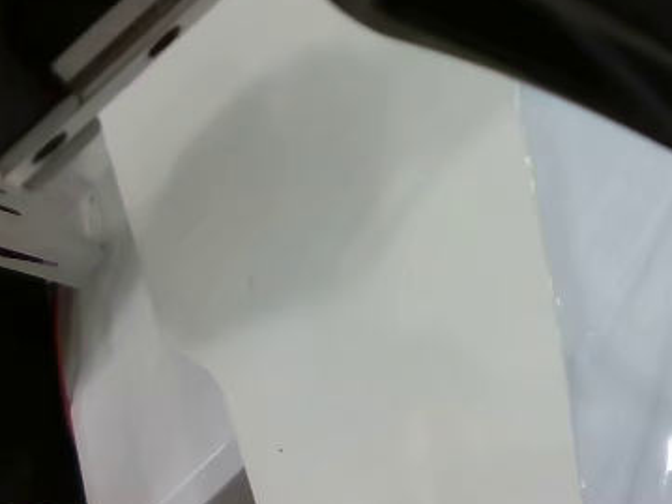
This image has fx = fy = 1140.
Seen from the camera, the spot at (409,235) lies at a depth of 16.6 in.
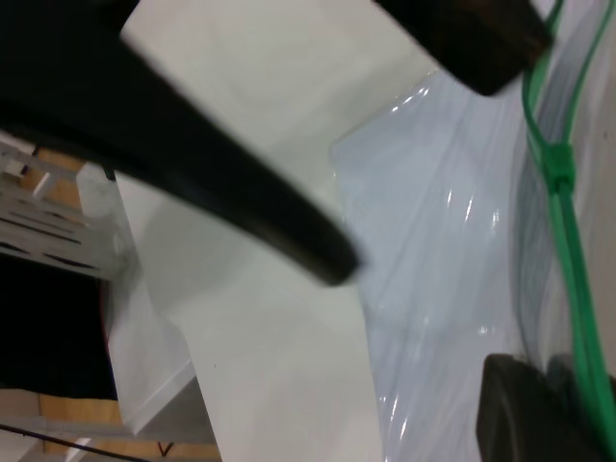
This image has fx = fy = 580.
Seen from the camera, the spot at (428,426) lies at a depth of 12.2 in.
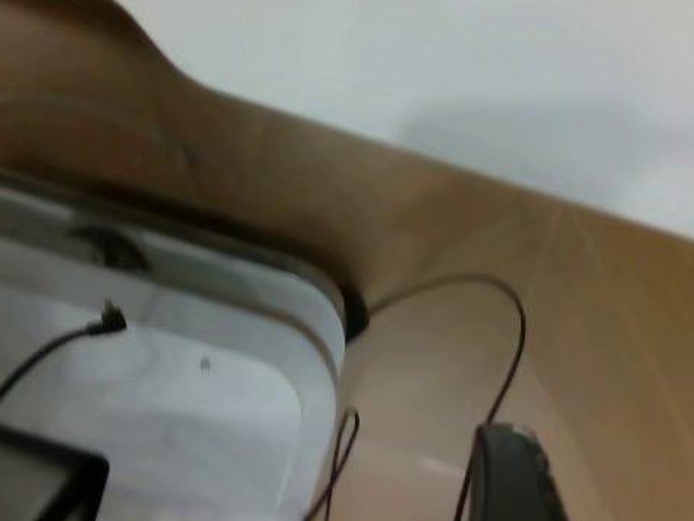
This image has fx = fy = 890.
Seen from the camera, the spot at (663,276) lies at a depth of 44.4 in.
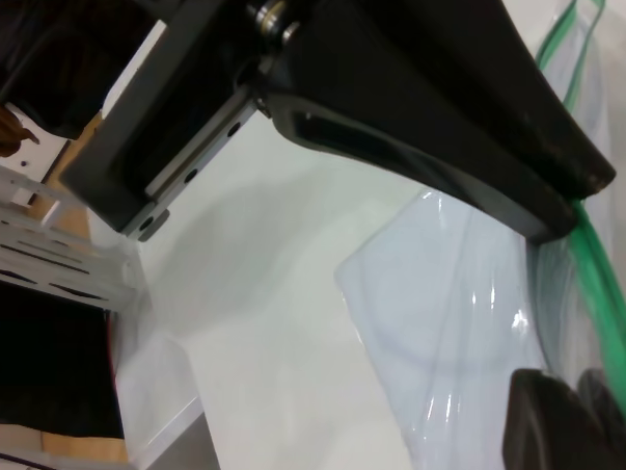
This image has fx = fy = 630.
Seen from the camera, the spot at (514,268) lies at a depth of 13.0 in.
